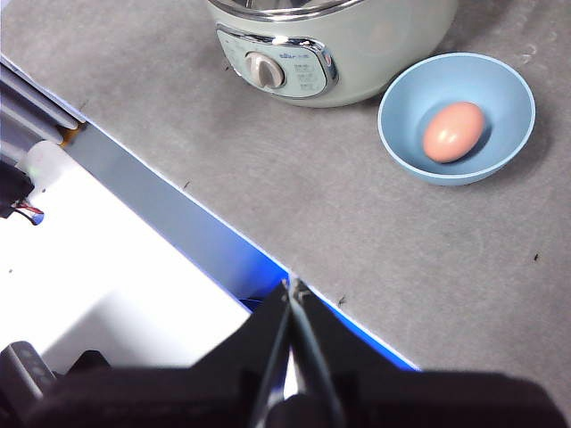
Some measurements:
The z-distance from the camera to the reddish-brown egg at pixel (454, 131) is 34.2 cm.
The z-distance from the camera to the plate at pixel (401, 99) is 36.5 cm.
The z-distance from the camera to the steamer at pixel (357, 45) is 33.1 cm.
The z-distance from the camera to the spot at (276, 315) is 10.3 cm.
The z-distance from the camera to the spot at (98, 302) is 43.1 cm.
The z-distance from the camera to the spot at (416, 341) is 33.2 cm.
